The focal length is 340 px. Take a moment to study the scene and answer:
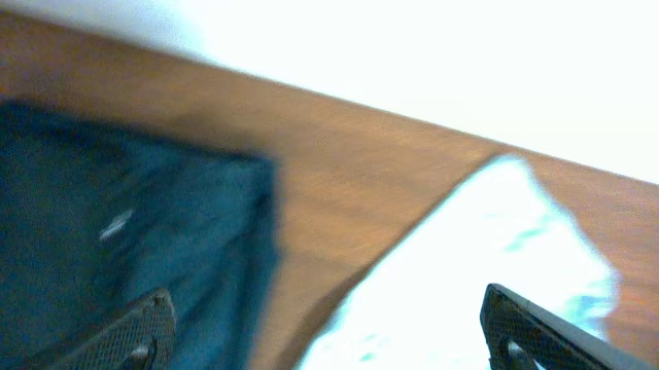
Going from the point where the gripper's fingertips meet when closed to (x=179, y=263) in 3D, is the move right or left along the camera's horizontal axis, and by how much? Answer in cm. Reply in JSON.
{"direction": "left", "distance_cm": 10.3}

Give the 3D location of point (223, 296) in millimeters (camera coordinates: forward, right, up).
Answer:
(234, -76, -78)

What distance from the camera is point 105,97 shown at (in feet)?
0.946

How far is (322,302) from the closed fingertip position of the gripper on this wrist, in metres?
0.191

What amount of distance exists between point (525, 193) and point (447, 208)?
8.5 cm

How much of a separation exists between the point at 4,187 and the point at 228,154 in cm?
13.7

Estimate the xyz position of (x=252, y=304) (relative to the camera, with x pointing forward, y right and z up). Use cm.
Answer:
(25.0, -5.9, -9.0)

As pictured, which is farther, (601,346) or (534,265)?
(534,265)

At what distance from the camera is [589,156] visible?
12.93 inches

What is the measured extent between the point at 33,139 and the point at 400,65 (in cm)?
26.6

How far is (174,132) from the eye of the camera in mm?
290

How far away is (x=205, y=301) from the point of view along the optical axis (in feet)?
0.748

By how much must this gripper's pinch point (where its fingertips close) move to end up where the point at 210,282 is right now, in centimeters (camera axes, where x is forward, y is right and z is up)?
(13.8, -8.4, -3.4)

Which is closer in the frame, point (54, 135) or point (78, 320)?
point (78, 320)

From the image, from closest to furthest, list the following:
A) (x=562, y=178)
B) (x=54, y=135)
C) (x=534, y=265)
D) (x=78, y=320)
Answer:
(x=78, y=320) → (x=54, y=135) → (x=534, y=265) → (x=562, y=178)

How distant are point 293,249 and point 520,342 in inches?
8.59

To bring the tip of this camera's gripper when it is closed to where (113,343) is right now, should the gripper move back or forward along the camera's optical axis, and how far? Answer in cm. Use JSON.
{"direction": "back", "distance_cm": 2.5}

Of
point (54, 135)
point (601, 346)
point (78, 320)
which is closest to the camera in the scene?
point (601, 346)

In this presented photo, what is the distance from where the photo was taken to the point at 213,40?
0.288m

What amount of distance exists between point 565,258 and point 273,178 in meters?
0.283

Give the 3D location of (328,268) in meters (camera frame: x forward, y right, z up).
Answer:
(0.282, -0.002, -0.070)

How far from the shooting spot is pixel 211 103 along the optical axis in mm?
301

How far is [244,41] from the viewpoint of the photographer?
283mm

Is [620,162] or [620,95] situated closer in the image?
[620,95]

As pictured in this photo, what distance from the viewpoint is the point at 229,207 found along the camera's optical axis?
238 mm

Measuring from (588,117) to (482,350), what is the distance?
0.719 feet

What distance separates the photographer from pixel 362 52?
10.60 inches
